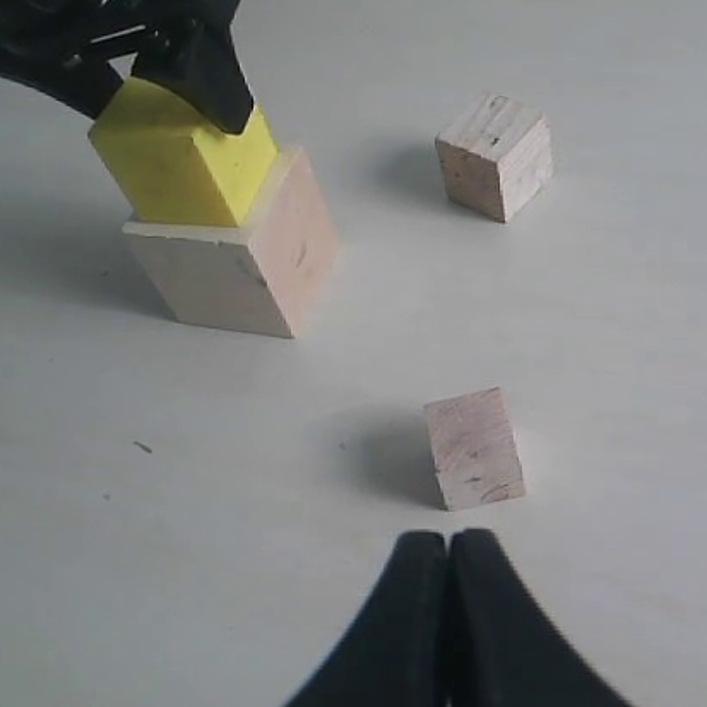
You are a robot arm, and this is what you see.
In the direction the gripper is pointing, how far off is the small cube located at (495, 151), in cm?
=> The forward offset of the small cube located at (495, 151) from the gripper's fingertips along the approach axis is 40.1 cm.
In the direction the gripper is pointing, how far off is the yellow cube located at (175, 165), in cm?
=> The forward offset of the yellow cube located at (175, 165) from the gripper's fingertips along the approach axis is 32.4 cm.
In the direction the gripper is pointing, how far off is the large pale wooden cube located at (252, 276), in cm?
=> The forward offset of the large pale wooden cube located at (252, 276) from the gripper's fingertips along the approach axis is 34.5 cm.
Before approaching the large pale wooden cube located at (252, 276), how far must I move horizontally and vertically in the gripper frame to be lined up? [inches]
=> Aligning the claw with the large pale wooden cube located at (252, 276) in gripper coordinates takes 3.8 in left and 1.7 in down.
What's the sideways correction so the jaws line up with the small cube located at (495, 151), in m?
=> The lateral shift required before the jaws line up with the small cube located at (495, 151) is 0.037 m right.
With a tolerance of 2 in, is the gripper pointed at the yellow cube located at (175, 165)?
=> Nope
